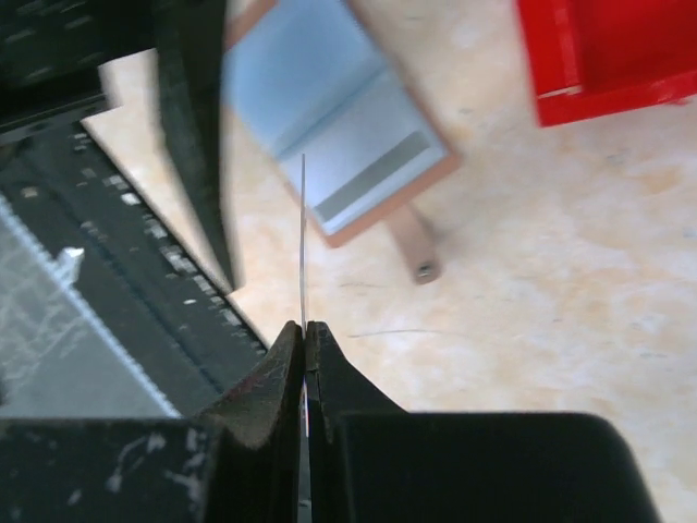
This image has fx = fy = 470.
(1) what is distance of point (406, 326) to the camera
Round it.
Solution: 34 centimeters
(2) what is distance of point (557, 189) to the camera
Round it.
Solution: 28 centimeters
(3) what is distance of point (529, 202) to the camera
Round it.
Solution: 29 centimeters
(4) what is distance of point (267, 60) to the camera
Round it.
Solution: 30 centimeters
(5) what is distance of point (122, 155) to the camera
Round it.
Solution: 36 centimeters
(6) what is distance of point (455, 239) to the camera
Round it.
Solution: 31 centimeters
